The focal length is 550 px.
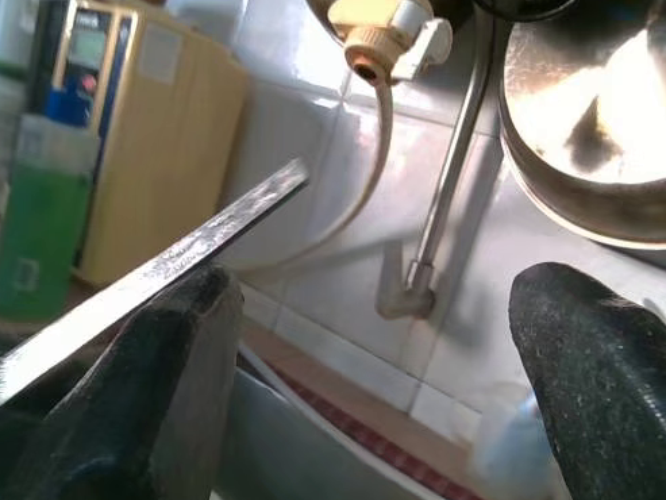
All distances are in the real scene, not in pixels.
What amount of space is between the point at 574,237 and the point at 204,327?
1.411ft

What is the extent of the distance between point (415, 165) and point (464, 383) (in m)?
0.213

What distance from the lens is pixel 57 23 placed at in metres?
0.601

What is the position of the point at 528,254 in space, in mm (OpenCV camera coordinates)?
(170, 5, 465)

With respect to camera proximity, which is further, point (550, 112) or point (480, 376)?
point (480, 376)

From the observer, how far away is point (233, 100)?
2.054ft

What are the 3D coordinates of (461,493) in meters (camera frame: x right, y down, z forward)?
(0.099, 0.188, 0.411)

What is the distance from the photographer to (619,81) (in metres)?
0.363

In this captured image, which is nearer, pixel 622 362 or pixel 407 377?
pixel 622 362

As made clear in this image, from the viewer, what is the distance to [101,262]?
0.542 meters

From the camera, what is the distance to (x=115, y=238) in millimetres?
546

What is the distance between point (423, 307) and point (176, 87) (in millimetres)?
333

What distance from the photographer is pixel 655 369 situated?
0.205 ft

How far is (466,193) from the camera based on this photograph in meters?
0.499

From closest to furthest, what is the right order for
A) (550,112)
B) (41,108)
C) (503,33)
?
(550,112) < (503,33) < (41,108)

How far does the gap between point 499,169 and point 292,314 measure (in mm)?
275

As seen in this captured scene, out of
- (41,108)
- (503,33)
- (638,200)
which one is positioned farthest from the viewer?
(41,108)

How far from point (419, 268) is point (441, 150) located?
12.1 centimetres

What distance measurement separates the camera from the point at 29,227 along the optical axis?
1.488 ft

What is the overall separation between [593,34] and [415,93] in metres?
0.193

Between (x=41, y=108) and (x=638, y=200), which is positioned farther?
(x=41, y=108)

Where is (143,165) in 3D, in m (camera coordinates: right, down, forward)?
(-0.191, -0.085, 0.549)

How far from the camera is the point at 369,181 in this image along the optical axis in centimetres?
48.0
